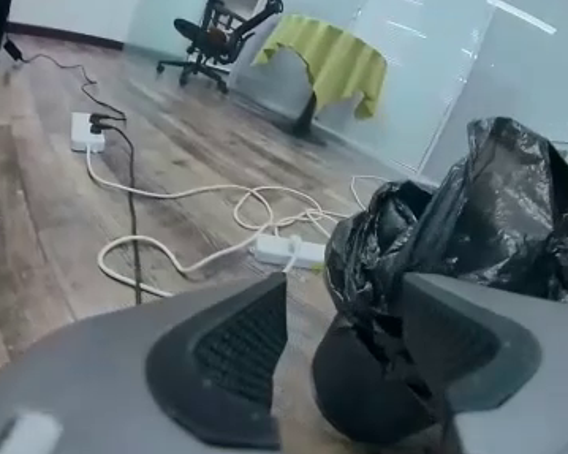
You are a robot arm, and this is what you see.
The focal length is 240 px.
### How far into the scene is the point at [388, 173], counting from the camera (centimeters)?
It's roughly 160 centimeters from the lens.

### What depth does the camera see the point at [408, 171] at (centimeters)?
Maybe 183 centimeters.

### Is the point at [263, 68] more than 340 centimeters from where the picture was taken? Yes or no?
no

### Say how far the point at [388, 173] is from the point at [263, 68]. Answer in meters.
I'd say 1.71 meters.

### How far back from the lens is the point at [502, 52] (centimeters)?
106 centimeters from the camera.

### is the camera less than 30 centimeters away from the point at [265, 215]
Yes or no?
no

